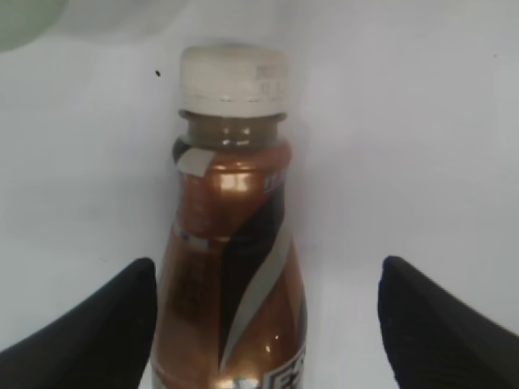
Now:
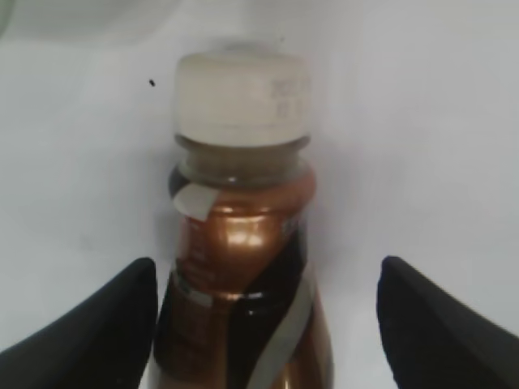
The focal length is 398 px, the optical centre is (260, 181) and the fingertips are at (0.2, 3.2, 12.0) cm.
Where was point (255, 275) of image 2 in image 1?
[243, 221]
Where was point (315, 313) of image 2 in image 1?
[290, 260]
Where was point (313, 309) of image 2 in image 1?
[289, 258]
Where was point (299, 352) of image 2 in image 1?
[277, 289]
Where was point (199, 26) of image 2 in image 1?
[199, 27]
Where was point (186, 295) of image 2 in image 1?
[186, 242]
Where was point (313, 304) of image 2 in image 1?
[289, 255]
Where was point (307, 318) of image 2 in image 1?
[284, 263]
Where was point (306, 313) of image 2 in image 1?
[283, 259]
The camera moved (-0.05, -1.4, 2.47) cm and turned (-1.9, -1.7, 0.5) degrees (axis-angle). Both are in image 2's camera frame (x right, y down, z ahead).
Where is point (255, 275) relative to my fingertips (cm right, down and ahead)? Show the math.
In image 1: (243, 221)
Lens distortion: small
With the camera's turn undone = (243, 221) rotated by (1.9, 1.7, -0.5) degrees = (255, 208)
Shift in y = 208 - 275 = -67 px
Pixels from centre = 208 - 181 = 27 px
Depth = (focal length * move down - pixels from centre * move ahead) / shift = (398 * (-1.4) - 27 * 2.47) / (-67) = (-557.2 - 66.69) / (-67) = -623.89 / (-67) = 9.3 cm
Right of the camera = (x - centre x) * depth / focal length = (255 - 260) * 9.3 / 398 = -0.1 cm
Down from the camera = (y - centre y) * depth / focal length = (275 - 181) * 9.3 / 398 = 2.2 cm
From the fingertips = (right, down, depth) - fingertips = (-0.1, 2.2, 9.3) - (0.2, 3.2, 12.0) = (-0.3, -1.0, -2.7) cm
Would closing now pinch that exact spot? no
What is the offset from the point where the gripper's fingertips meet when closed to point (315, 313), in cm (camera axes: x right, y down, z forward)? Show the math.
In image 1: (290, 260)
Lens distortion: small
With the camera's turn undone = (290, 260) rotated by (1.9, 1.7, -0.5) degrees = (302, 246)
Shift in y = 246 - 313 = -67 px
Pixels from centre = 246 - 181 = 65 px
Depth = (focal length * move down - pixels from centre * move ahead) / shift = (398 * (-1.4) - 65 * 2.47) / (-67) = (-557.2 - 160.55) / (-67) = -717.75 / (-67) = 10.7 cm
Right of the camera = (x - centre x) * depth / focal length = (315 - 260) * 10.7 / 398 = 1.5 cm
Down from the camera = (y - centre y) * depth / focal length = (313 - 181) * 10.7 / 398 = 3.5 cm
From the fingertips = (right, down, depth) - fingertips = (1.5, 3.5, 10.7) - (0.2, 3.2, 12.0) = (1.3, 0.3, -1.3) cm
Would closing now pinch that exact spot? yes
